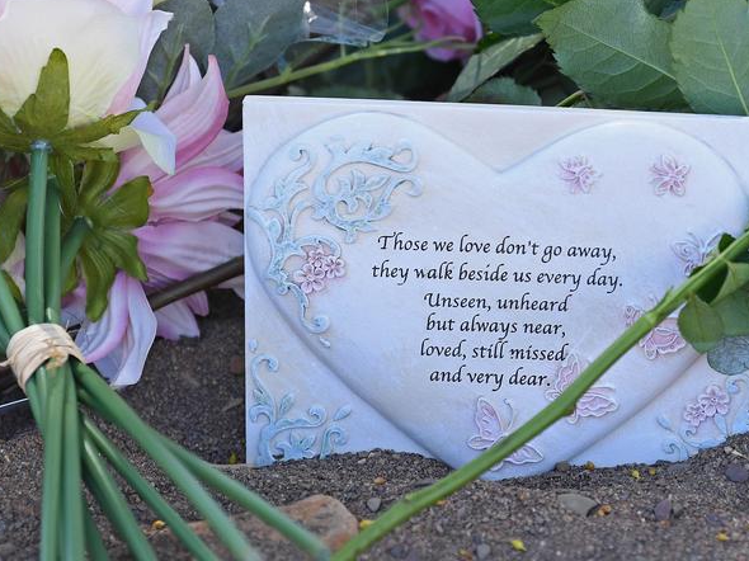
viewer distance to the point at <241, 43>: 0.648 m
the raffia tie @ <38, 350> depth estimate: 0.546 m
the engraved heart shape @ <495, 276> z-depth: 0.598 m
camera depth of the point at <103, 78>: 0.566 m
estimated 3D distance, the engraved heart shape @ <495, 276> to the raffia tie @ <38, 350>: 0.137 m
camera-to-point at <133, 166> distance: 0.610 m
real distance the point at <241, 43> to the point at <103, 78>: 0.088 m
